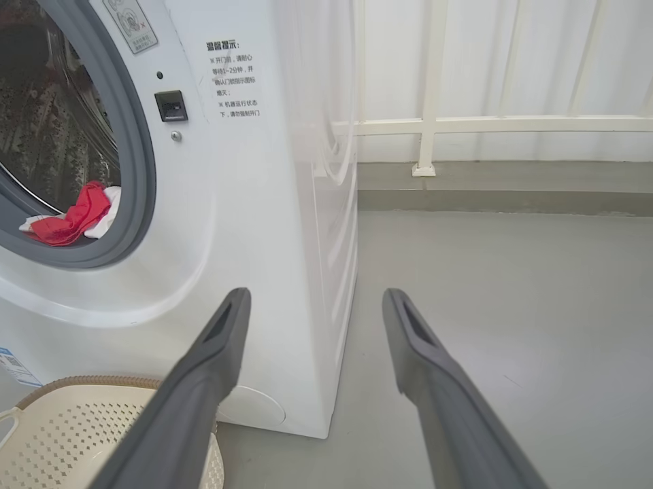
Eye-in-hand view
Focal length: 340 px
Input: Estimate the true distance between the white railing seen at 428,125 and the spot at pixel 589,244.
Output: approx 0.570 metres
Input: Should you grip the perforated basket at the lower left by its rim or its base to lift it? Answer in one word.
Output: Rim
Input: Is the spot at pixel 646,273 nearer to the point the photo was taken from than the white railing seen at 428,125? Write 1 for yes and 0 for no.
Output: 1
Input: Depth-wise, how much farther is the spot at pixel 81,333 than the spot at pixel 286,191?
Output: 0.155 metres more distance.
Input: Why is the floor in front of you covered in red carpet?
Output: It isn't; the floor is smooth, bare and grey.
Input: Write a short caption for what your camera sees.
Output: Gripper facing a white front-loading washing machine
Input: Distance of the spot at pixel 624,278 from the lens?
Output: About 0.756 metres.
